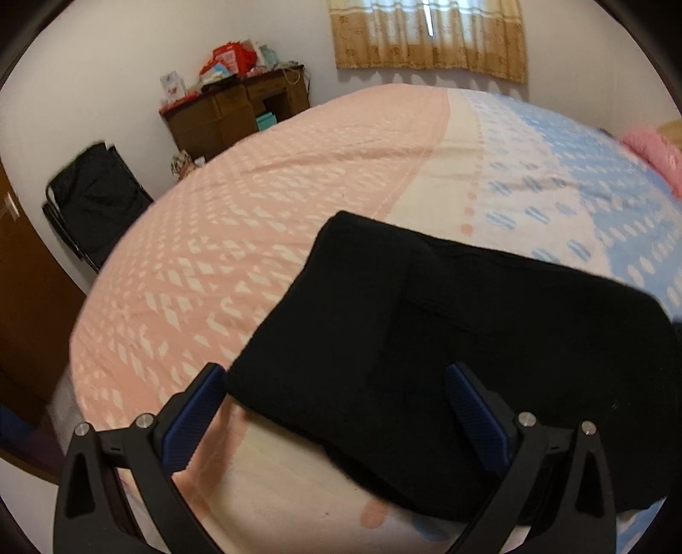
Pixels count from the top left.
Estimate depth: point (156, 298). [millimeters] No need to be exact.
Answer:
Roughly 172 mm from the viewpoint.
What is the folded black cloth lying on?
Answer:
The folded black cloth is lying on the bed.
What's the distance from my viewpoint to the bed seen at (264, 222)? [millimeters] No need to be exact.
Answer:
I'd say 214 mm.
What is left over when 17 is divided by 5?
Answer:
A remainder of 2.
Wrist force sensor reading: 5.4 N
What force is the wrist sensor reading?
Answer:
The wrist force sensor reads 5.4 N.
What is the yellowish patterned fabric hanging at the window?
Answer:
A pair of curtains.
How far is the spot seen at (448, 341) from point (319, 302)? [millimeters] No need to be exact.
Answer:
I get 64 mm.
How far away from the viewer does the spot seen at (448, 341) sit? [millimeters] No need to be exact.
Answer:
It's roughly 111 mm from the lens.
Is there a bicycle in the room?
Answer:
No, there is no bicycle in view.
